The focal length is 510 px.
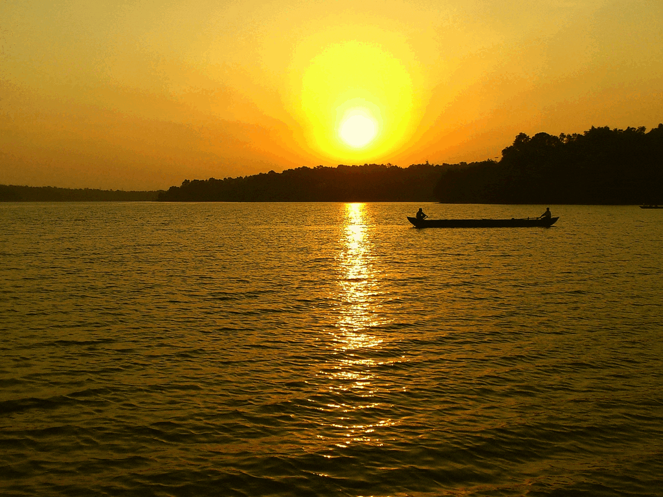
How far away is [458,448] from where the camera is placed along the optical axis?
10.8 meters

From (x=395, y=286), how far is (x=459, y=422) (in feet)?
67.1

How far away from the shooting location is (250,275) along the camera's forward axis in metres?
37.0

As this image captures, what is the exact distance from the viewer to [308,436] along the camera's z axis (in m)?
11.3

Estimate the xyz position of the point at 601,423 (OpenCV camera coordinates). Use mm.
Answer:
(6340, 4117, 12023)

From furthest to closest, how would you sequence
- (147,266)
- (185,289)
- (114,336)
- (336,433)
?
(147,266) > (185,289) > (114,336) > (336,433)

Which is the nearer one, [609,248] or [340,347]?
[340,347]

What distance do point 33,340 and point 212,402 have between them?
9.87 metres

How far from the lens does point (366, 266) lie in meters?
42.8

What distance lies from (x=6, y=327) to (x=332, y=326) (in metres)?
13.3

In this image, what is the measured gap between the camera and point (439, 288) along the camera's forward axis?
31.1 meters

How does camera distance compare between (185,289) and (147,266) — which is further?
(147,266)

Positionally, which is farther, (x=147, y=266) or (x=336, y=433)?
(x=147, y=266)

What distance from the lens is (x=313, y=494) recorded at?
30.0 ft

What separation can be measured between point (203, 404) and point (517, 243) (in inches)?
2211

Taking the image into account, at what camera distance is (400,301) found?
2722cm

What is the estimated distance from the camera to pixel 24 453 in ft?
34.7

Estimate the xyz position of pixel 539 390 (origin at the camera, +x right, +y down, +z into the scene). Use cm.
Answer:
(573, 392, 1412)

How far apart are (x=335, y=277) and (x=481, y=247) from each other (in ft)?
91.6

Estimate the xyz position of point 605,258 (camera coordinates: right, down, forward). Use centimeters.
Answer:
(2387, 88, 4462)

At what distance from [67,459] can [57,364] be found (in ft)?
22.3

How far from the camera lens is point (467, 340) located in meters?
19.1

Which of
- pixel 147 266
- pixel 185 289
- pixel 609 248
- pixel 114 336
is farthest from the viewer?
pixel 609 248
